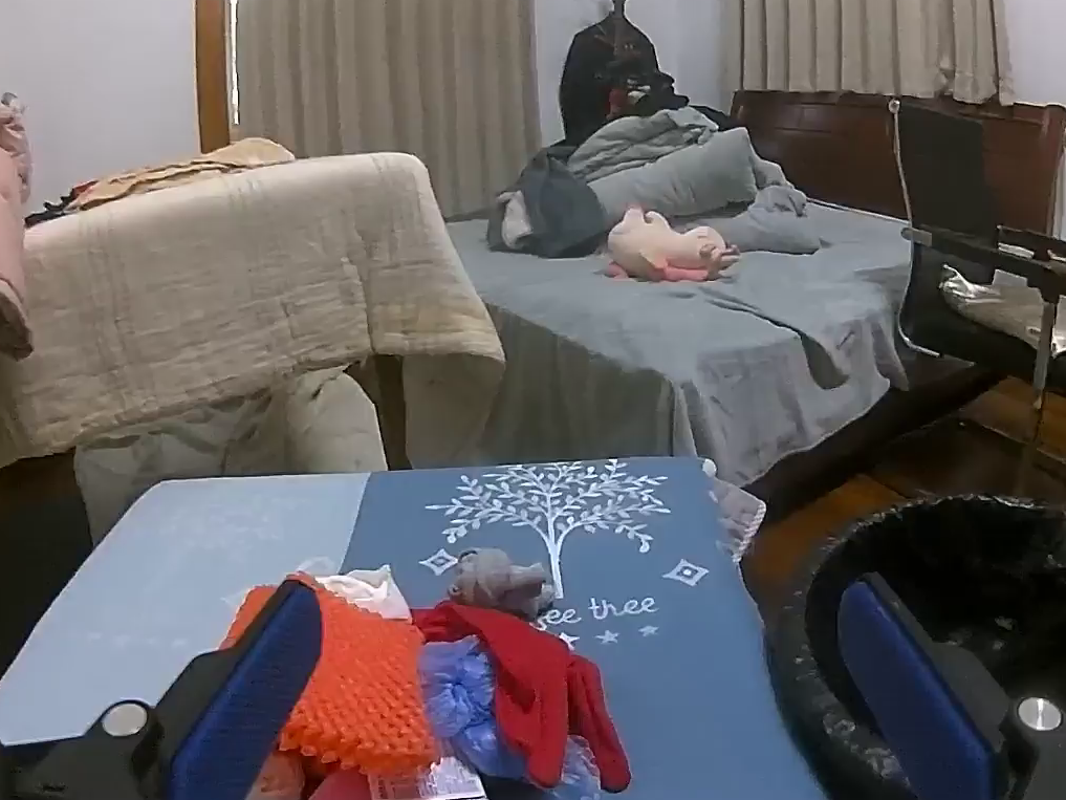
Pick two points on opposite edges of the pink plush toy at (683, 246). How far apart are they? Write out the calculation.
Actual span ≈ 30.3 cm
Edges: (608, 239), (737, 252)
Apparent span = √((737 - 608)² + (252 - 239)²) = 130 px
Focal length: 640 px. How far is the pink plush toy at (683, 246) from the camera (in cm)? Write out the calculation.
Distance from the camera = focal length · actual span / apparent span = 640 · 30.3 / 130 = 149.2 cm
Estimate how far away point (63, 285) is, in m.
0.58
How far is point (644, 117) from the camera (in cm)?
184.8
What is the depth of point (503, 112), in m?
2.88
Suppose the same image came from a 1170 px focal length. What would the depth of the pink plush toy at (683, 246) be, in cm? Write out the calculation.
Distance from the camera = focal length · actual span / apparent span = 1170 · 30.3 / 130 = 272.7 cm
